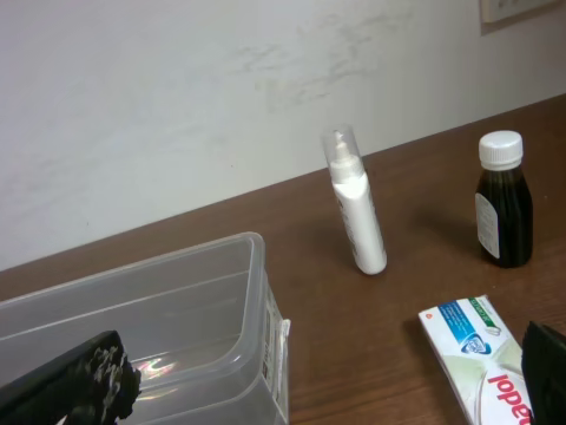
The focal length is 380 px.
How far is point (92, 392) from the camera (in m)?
0.076
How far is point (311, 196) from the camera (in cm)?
56.4
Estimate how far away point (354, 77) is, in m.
0.582
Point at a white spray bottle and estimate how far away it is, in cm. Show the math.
Location: (355, 213)
Endpoints: (339, 204), (371, 196)
Size in the image = sqrt((371 - 339)^2 + (204 - 196)^2) = 33 px
Actual size ≈ 2.8 cm
Distance = focal length * actual size / size in the image = 380 * 2.8 / 33 = 32.2 cm
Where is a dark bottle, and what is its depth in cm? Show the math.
Location: (504, 215)
Endpoints: (504, 130), (504, 267)
Size in the image = 267 - 130 = 137 px
Actual size ≈ 11.6 cm
Distance = focal length * actual size / size in the image = 380 * 11.6 / 137 = 32.2 cm
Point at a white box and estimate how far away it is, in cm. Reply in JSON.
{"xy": [482, 353], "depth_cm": 23.7}
